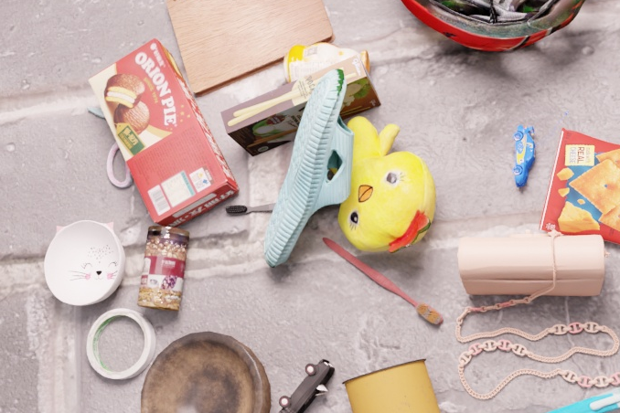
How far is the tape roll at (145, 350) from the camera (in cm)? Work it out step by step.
Edge pixels: (120, 307), (120, 380)
Actual size ≈ 9.7 cm
Size in the image = 380 - 307 = 73 px
Focal length ≈ 840 px
Distance = focal length · actual size / size in the image = 840 · 9.7 / 73 = 111.6 cm
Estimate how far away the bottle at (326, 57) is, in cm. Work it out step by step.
Edge pixels: (283, 65), (367, 51)
Actual size ≈ 11.1 cm
Size in the image = √((367 - 283)² + (65 - 51)²) = 85 px
Distance = focal length · actual size / size in the image = 840 · 11.1 / 85 = 109.7 cm
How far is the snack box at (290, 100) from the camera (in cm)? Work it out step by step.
Edge pixels: (228, 134), (371, 77)
Actual size ≈ 19.7 cm
Size in the image = √((371 - 228)² + (134 - 77)²) = 154 px
Distance = focal length · actual size / size in the image = 840 · 19.7 / 154 = 107.5 cm
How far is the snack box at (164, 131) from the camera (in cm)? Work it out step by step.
Edge pixels: (124, 56), (200, 214)
Actual size ≈ 23.6 cm
Size in the image = √((200 - 124)² + (214 - 56)²) = 175 px
Distance = focal length · actual size / size in the image = 840 · 23.6 / 175 = 113.3 cm
